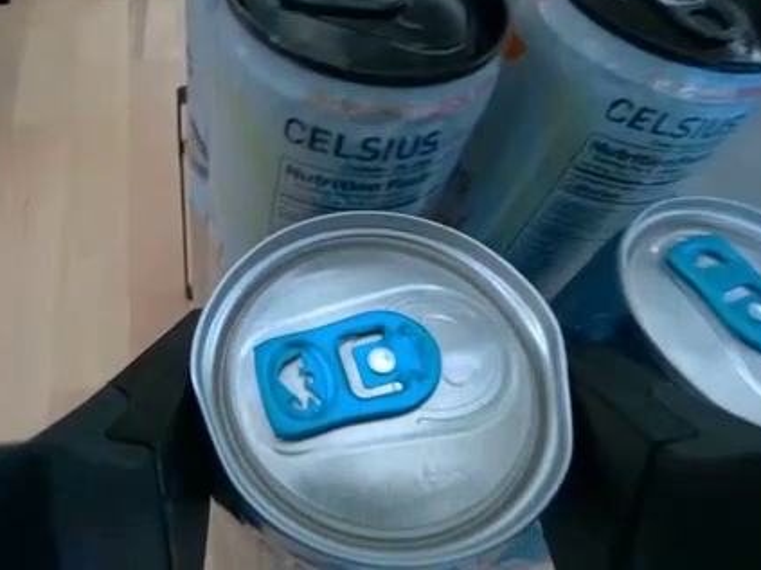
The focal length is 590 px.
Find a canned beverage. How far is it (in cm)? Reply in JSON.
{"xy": [380, 356], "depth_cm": 8.5}
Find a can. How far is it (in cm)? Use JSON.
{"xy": [655, 40], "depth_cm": 11.3}
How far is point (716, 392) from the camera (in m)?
0.109
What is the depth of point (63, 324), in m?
0.379
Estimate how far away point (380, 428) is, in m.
0.081
